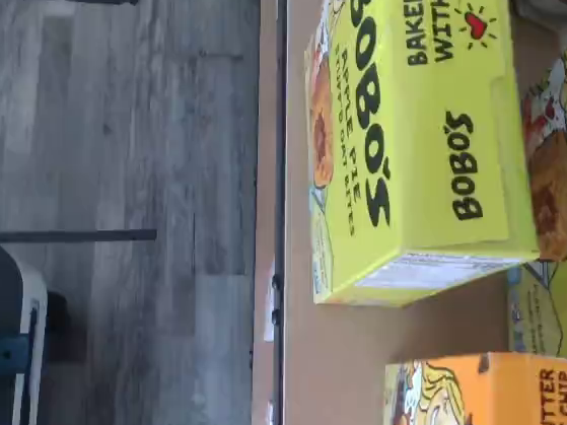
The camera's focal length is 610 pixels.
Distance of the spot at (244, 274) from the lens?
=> 1.055 m
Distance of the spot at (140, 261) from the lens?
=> 1.056 m
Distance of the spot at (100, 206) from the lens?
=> 1.074 m
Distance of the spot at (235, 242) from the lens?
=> 1.067 m
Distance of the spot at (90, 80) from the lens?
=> 1.129 m
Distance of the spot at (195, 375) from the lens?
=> 1.014 m
